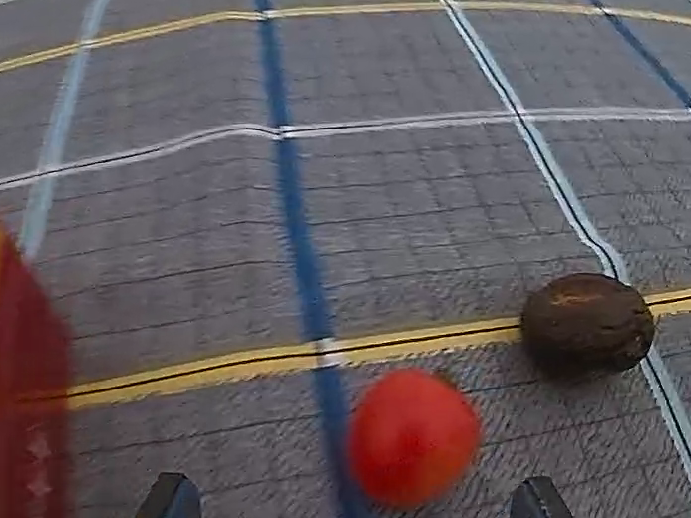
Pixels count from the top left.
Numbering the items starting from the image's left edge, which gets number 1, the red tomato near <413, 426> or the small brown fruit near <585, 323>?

the red tomato

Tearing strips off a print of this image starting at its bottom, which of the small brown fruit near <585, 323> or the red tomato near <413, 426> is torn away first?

the red tomato

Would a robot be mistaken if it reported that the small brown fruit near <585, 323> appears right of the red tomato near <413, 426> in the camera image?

no

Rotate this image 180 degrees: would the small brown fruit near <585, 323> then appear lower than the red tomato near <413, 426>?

yes

